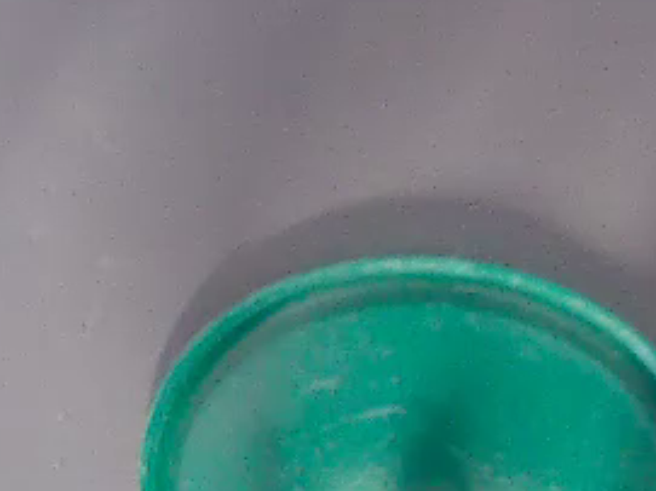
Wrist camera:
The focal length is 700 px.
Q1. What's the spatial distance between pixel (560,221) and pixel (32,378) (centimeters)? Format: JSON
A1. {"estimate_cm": 9.0}

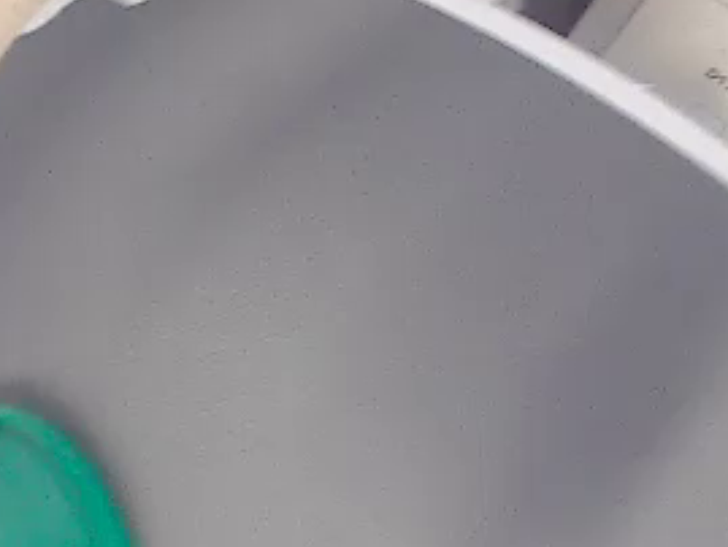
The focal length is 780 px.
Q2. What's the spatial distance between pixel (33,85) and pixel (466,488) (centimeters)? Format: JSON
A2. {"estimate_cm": 16.7}

